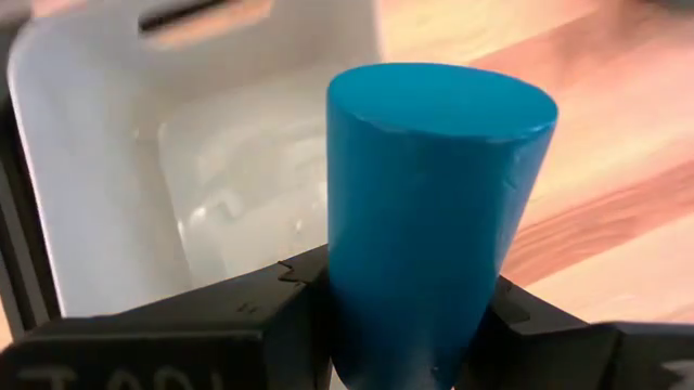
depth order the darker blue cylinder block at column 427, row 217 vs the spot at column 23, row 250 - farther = the spot at column 23, row 250
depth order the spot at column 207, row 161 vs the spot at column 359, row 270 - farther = the spot at column 207, row 161
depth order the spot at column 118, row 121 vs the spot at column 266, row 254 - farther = the spot at column 266, row 254
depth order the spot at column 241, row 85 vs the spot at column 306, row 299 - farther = the spot at column 241, row 85
